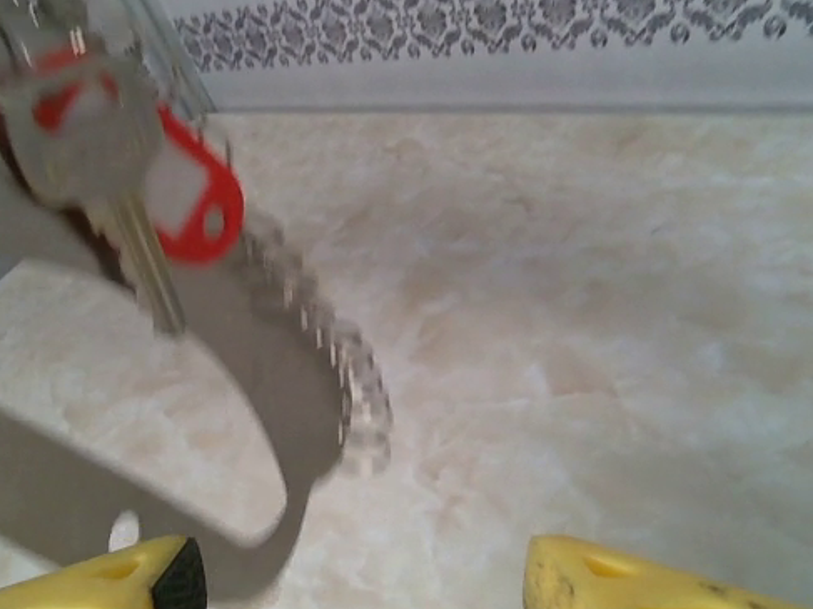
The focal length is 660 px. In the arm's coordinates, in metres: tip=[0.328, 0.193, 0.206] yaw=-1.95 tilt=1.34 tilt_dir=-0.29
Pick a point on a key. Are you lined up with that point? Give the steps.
Key: pixel (106, 157)
Spot straight below the gripper: below the image
Offset right in the image ≈ -0.025 m
Offset up in the image ≈ 0.049 m
Image right, in the arm's axes = (cos(yaw), sin(yaw)) = (cos(-1.95), sin(-1.95)) = (-0.370, -0.929)
Image up, in the arm's axes = (-sin(yaw), cos(yaw)) = (0.929, -0.370)
Move = offset right * image right + offset up * image up = -0.025 * (-0.370, -0.929) + 0.049 * (0.929, -0.370) = (0.055, 0.005) m
New position = tip + move = (0.328, 0.193) + (0.055, 0.005) = (0.383, 0.198) m
Distance to move = sqrt(0.055^2 + 0.005^2) = 0.055 m
Lined up (within 0.02 m)? 0.055 >= 0.02, so no
